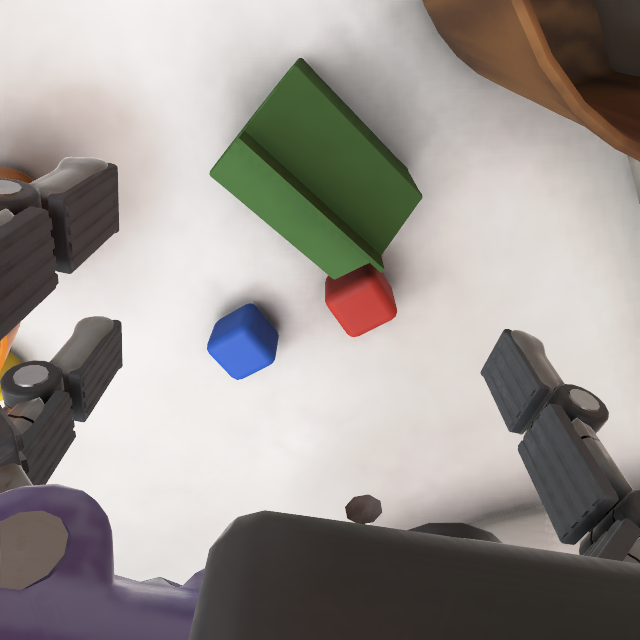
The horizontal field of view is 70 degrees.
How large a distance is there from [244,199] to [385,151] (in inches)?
2.81

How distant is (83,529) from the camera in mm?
44

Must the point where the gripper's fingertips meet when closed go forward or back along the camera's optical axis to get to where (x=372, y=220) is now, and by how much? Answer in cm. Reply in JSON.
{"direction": "forward", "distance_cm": 4.6}

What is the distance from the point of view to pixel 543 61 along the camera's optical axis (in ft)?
0.32

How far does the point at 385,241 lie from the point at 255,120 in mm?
74

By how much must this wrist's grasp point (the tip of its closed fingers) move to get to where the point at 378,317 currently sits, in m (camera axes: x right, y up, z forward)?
(0.035, 0.000, 0.106)

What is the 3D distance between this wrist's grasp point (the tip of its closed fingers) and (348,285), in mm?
102

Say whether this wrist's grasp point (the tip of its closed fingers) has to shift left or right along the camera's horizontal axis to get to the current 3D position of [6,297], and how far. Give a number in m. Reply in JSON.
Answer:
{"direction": "left", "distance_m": 0.059}

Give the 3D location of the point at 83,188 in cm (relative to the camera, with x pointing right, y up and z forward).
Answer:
(-5.7, 3.2, 11.0)

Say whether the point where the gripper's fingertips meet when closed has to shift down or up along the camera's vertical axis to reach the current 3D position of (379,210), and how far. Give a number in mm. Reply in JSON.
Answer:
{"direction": "up", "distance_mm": 47}

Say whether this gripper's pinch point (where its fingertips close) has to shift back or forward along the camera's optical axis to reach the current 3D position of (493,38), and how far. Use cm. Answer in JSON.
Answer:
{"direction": "back", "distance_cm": 2.8}

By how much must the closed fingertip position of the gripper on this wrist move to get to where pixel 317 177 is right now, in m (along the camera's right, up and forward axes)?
(0.001, 0.058, 0.034)

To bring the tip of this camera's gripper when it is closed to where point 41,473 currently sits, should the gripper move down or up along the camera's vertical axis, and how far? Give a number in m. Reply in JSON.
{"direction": "down", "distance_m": 0.042}

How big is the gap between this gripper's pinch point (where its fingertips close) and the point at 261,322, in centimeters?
13.6

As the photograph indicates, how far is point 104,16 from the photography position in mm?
211

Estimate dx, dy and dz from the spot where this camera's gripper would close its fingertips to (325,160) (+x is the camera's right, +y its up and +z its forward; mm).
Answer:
(4, 65, 34)

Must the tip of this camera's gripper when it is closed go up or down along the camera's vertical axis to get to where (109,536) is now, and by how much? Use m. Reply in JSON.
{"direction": "down", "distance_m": 0.023}

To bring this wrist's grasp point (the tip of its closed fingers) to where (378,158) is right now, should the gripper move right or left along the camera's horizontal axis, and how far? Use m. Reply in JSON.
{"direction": "right", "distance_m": 0.027}

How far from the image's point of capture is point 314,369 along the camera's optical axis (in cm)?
32.5

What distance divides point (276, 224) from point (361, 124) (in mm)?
63
